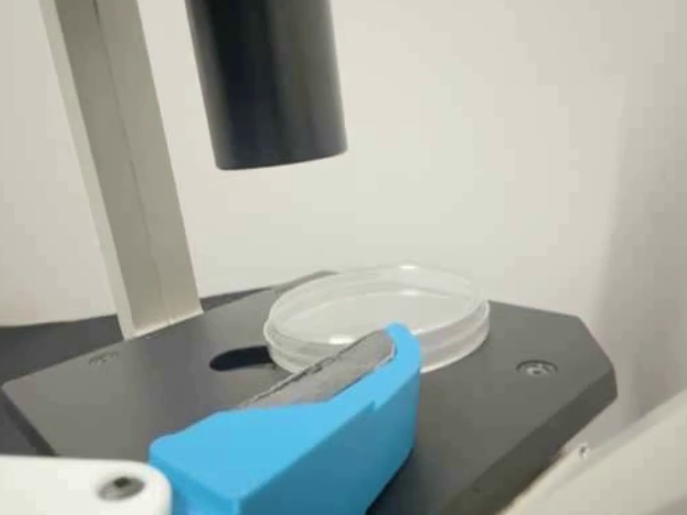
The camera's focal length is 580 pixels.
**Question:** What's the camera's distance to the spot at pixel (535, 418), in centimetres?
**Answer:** 16

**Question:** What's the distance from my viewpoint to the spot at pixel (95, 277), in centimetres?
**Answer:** 88

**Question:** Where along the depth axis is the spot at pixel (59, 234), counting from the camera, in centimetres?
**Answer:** 85

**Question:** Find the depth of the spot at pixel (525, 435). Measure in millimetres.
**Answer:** 151

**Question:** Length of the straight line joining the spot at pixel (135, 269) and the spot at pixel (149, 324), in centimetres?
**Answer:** 3

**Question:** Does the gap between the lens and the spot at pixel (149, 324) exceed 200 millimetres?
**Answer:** yes

